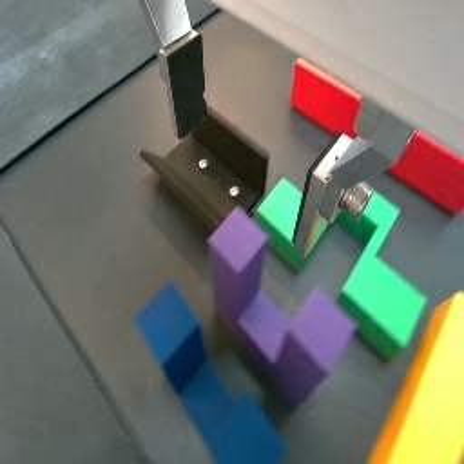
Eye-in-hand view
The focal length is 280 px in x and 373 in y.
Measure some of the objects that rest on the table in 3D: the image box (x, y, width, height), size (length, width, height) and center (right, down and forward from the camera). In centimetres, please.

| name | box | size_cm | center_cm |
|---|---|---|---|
| blue block | [136, 283, 71, 109] | [3.2, 2.9, 10.1] | [-3.9, 7.0, 21.6] |
| purple block | [237, 288, 118, 118] | [7.0, 3.4, 10.0] | [4.0, 6.1, 22.3] |
| purple block | [208, 208, 58, 120] | [3.3, 3.2, 10.0] | [0.5, 3.3, 24.1] |

